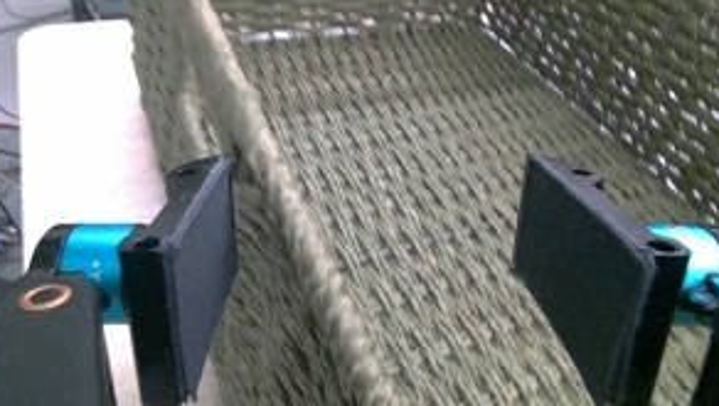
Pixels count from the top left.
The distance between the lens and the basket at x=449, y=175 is 292mm.
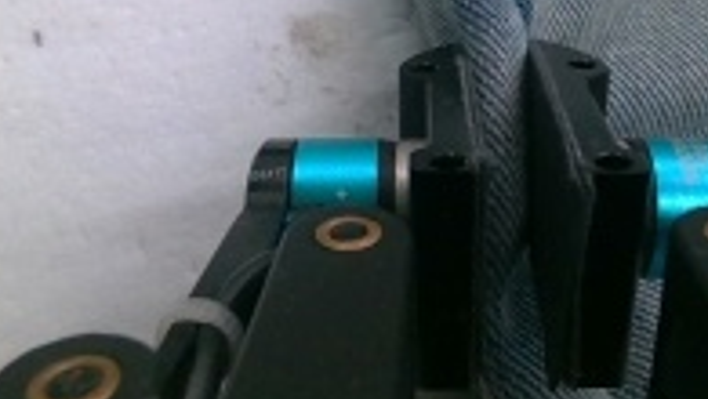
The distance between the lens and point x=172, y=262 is 106mm.
